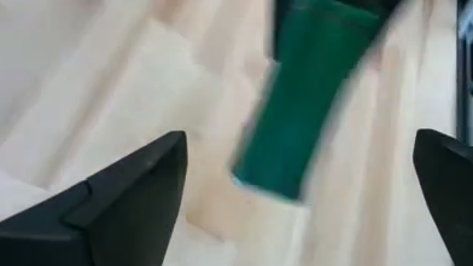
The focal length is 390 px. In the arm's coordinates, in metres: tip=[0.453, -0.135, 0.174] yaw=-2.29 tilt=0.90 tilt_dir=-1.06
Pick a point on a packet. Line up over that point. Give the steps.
Packet: at (307, 86)
Spot straight below the gripper: (243, 182)
Gap right in the picture ≈ 0.013 m
Gap up in the picture ≈ 0.030 m
Picture right, in the arm's axes = (cos(yaw), sin(yaw)) = (cos(-2.29), sin(-2.29)) = (-0.659, -0.752)
Picture up, in the arm's axes = (-sin(yaw), cos(yaw)) = (0.752, -0.659)
Move = gap right · picture right + gap up · picture up = 0.013 · (-0.659, -0.752) + 0.030 · (0.752, -0.659) = (0.014, -0.030) m
New position = tip + move = (0.453, -0.135) + (0.014, -0.030) = (0.467, -0.165) m
Distance to move = √(0.014² + (-0.030)²) = 0.033 m
Lined up already (within 0.02 m)? 0.033 ≥ 0.02, so no
